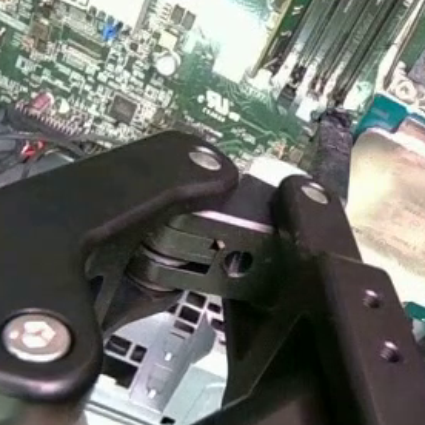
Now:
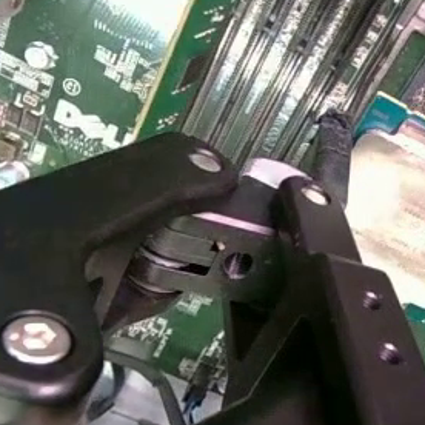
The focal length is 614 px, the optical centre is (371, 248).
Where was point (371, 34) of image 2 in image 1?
out of view
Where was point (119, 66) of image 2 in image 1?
out of view
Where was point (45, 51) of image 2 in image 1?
out of view
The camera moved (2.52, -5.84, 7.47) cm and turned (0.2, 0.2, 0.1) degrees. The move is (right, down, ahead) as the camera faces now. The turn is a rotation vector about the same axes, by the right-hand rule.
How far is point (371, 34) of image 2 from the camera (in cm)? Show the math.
Match in image 1: out of view, so can't triangulate
Depth by eye: about 16.7 cm
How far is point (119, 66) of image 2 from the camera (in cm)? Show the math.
Match in image 1: out of view, so can't triangulate
Depth by eye: about 17.7 cm
